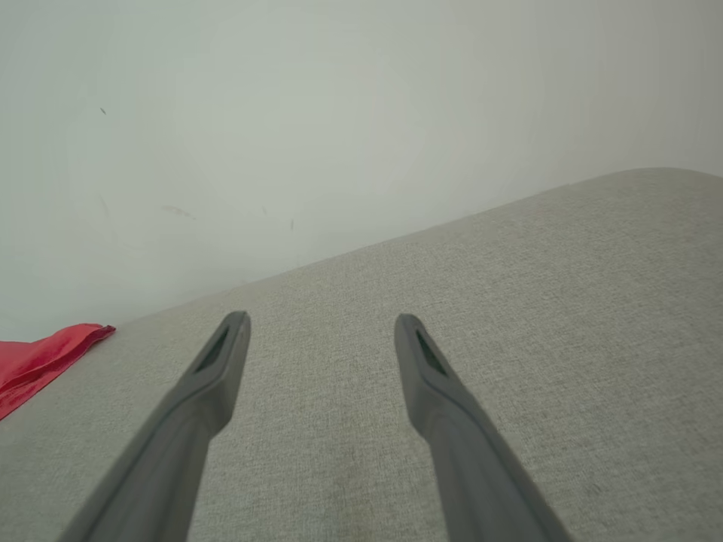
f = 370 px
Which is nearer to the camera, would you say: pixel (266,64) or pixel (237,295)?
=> Pixel (237,295) is the nearer one.
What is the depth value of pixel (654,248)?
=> It's roughly 28.0 cm from the lens.
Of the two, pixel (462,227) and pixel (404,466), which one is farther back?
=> Pixel (462,227).
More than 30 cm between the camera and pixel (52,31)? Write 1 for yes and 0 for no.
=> 1
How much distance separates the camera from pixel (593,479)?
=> 16.3 cm.
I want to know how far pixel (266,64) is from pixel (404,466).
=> Around 47.1 cm.
